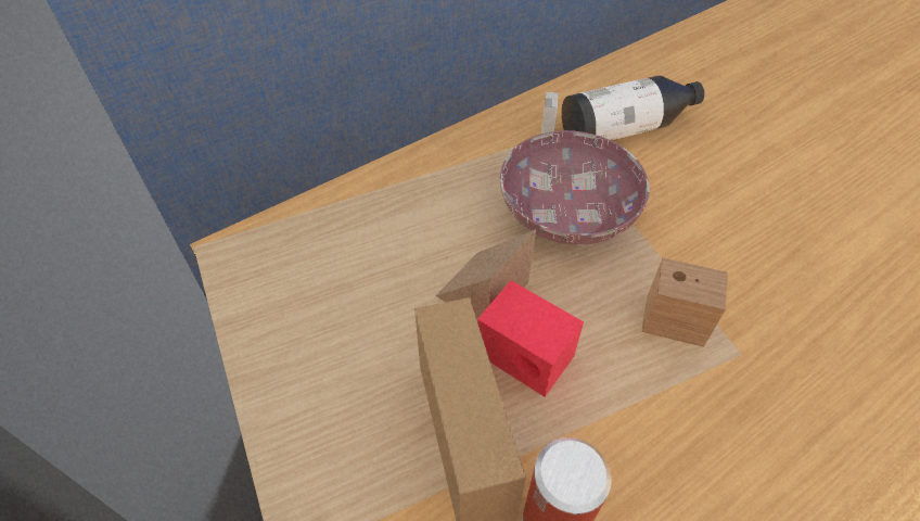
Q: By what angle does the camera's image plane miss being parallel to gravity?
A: 51°
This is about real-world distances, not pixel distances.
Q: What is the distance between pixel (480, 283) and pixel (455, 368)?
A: 12.0 cm
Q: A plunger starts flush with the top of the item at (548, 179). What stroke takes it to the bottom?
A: 5.0 cm
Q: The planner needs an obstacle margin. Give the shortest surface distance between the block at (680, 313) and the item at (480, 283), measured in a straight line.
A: 12.8 cm
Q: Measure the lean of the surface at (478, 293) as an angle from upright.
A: 0°
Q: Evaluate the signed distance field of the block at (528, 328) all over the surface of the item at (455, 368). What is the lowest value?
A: 0.9 cm
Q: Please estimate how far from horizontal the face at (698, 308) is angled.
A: 89°
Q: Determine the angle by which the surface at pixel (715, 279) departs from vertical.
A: 90°
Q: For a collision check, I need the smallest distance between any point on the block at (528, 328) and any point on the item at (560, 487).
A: 9.6 cm
